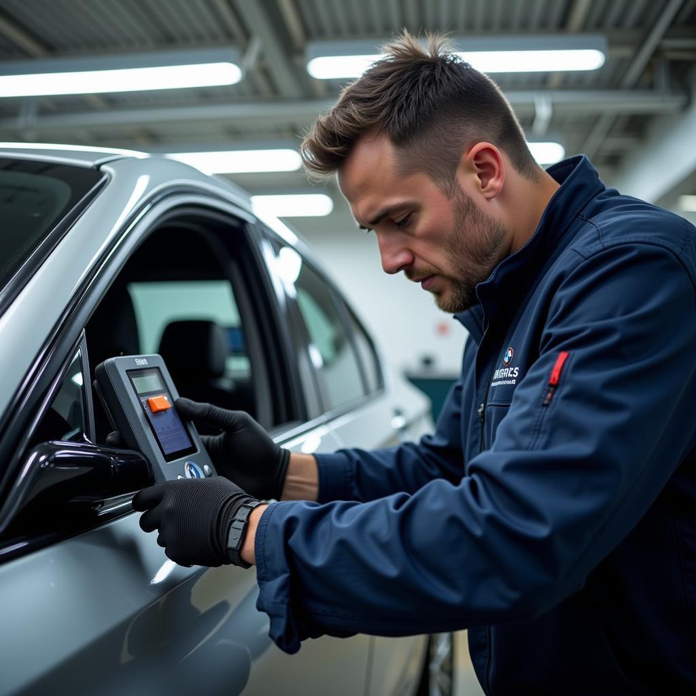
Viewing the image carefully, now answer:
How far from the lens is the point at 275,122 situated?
6.67 meters

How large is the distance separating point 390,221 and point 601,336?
0.54 m

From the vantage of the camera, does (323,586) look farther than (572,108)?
No

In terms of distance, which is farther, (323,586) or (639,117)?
(639,117)

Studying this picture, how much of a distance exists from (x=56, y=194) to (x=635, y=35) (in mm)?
5177

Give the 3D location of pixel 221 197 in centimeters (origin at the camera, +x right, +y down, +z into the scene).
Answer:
(-29, -35, 146)

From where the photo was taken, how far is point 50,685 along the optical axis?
61 centimetres

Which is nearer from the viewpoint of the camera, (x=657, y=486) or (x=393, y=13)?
(x=657, y=486)

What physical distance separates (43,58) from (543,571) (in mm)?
5674

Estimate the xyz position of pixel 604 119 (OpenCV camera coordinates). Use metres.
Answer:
(2.64, -2.35, 6.54)

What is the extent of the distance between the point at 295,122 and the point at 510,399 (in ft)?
20.6

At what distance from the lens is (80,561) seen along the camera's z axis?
0.72 metres

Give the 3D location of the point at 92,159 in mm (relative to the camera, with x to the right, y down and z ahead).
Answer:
(-448, -331, 1117)

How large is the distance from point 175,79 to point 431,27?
75.0 inches

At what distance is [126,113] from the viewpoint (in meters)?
5.82

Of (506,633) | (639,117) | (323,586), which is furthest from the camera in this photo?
(639,117)

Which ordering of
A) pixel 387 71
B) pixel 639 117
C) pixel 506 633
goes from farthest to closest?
pixel 639 117
pixel 387 71
pixel 506 633

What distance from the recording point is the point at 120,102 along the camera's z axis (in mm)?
6367

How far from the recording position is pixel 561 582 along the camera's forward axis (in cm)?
76

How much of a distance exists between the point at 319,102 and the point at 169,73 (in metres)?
1.78

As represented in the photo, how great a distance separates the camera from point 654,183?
6590 mm

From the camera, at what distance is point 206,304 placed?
8.66m

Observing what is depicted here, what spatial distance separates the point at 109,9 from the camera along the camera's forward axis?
4555 millimetres
